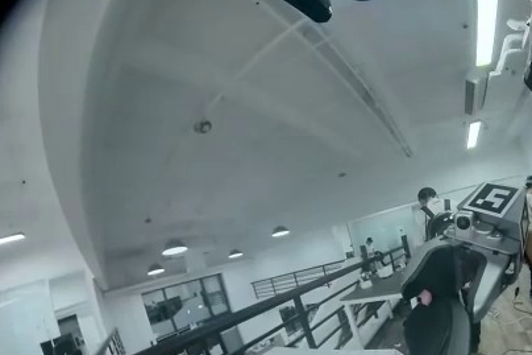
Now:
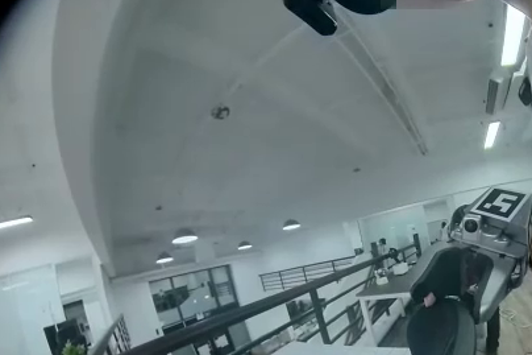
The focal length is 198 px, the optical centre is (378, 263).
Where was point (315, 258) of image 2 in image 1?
[306, 263]
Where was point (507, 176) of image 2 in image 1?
[492, 174]
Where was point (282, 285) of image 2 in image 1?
[274, 292]
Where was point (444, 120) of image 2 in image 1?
[426, 122]
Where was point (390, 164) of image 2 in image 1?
[375, 167]
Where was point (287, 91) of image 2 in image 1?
[268, 102]
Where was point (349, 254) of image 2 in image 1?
[340, 257]
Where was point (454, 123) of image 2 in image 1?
[437, 124]
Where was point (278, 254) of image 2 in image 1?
[269, 260]
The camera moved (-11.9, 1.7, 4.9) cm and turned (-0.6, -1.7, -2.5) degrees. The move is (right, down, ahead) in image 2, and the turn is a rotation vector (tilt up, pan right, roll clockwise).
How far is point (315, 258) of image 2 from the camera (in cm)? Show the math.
In image 1: (306, 263)
Lens distortion: small
Without the rotation = (306, 263) rotated by (0.6, 1.7, 2.5) degrees = (313, 258)
Disparity in x = 313 - 315 = -2 px, too small to triangulate
Estimated depth ≈ 534.8 cm
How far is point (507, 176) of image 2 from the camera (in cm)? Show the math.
In image 1: (492, 174)
Lens distortion: too large to triangulate
Estimated depth ≈ 410.9 cm
